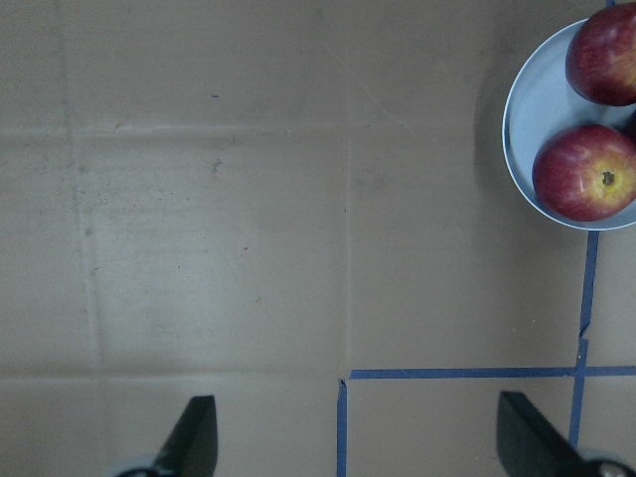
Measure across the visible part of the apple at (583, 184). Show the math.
True size ≈ 7.6 cm
Endpoints: (583, 125), (583, 221)
Size in pixels = 221 - 125 = 96 px
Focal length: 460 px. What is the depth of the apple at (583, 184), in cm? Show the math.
Depth = focal length * true size / size in pixels = 460 * 7.6 / 96 = 36.4 cm
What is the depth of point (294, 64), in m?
0.409
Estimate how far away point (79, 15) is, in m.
0.402
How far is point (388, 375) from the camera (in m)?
0.456
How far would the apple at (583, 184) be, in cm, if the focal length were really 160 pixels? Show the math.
Depth = focal length * true size / size in pixels = 160 * 7.6 / 96 = 12.7 cm
